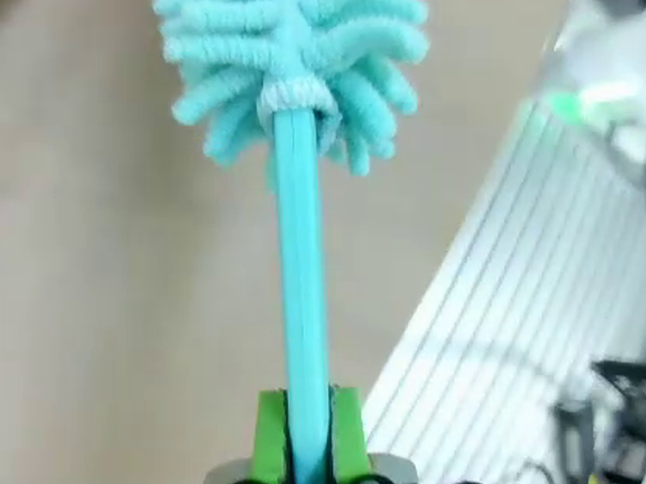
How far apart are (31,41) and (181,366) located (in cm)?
26.3

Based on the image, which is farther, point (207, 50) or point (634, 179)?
point (634, 179)

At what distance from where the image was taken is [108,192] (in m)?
0.37

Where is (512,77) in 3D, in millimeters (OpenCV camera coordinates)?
(189, -163, 523)

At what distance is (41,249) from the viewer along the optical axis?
0.35m

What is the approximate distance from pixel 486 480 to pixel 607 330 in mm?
290

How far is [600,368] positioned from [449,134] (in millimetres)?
336

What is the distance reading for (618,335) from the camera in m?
0.77

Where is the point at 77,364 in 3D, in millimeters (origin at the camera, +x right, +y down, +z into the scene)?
(-168, 85, 357)

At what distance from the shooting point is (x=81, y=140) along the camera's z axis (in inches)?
14.45

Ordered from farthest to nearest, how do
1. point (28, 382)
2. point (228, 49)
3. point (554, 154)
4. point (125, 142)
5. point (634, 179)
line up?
point (634, 179), point (554, 154), point (125, 142), point (28, 382), point (228, 49)

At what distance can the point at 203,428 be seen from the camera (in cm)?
38.9

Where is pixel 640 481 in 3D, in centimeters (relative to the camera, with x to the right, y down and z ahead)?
(47.4, 34.4, 68.8)

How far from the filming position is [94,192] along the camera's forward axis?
0.37 m

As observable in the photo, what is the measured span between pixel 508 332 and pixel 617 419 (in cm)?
26.8

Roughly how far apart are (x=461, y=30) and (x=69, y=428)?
47.7 centimetres

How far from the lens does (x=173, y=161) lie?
392 mm

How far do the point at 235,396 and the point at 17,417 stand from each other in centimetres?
16.0

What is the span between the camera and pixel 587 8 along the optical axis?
30.82 inches

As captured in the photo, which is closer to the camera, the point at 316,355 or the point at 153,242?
the point at 316,355

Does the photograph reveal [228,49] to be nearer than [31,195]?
Yes

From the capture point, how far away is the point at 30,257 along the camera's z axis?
0.35m

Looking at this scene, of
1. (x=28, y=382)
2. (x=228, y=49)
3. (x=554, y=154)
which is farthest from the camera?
(x=554, y=154)
